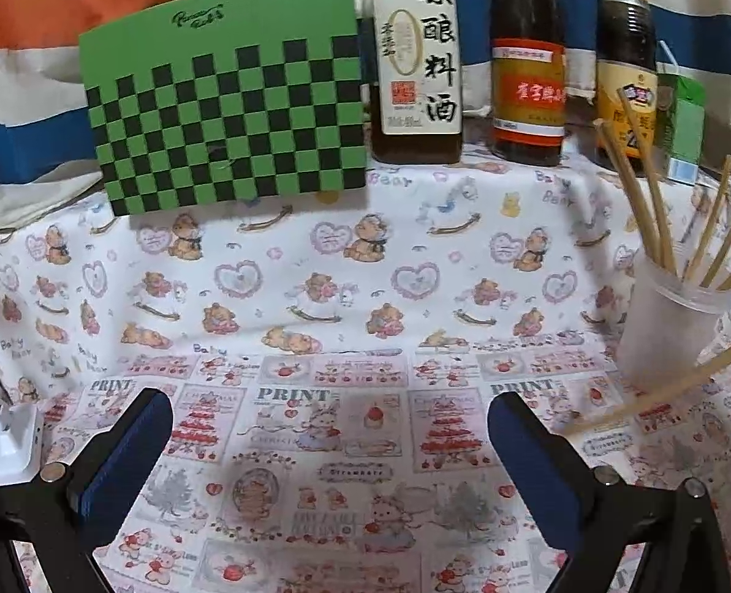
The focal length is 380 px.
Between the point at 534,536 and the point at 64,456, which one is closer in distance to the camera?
the point at 534,536

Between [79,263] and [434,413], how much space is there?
0.31 metres

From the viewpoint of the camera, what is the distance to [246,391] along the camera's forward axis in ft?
0.89

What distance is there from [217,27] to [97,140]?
0.351 ft

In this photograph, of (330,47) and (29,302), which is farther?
(29,302)

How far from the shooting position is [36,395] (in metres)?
0.29

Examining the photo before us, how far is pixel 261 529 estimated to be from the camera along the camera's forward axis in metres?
0.17

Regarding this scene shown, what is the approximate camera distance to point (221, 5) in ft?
0.49

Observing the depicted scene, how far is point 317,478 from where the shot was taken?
208mm

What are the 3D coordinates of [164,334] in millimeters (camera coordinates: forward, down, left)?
(290, 34, 172)

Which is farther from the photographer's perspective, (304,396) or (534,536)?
(304,396)

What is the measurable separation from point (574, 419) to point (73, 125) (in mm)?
461

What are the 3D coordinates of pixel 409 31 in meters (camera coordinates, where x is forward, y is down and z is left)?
(0.210, -0.180, -0.035)

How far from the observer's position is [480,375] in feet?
0.93

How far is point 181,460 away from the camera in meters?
0.21

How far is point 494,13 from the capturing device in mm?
223

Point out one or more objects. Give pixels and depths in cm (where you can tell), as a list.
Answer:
- small green carton (688, 126)
- green checkered board (225, 96): 18.0 cm
- patterned tablecloth (329, 488): 20.2 cm
- frosted plastic cup (666, 322)

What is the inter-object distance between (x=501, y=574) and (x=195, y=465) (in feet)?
0.64
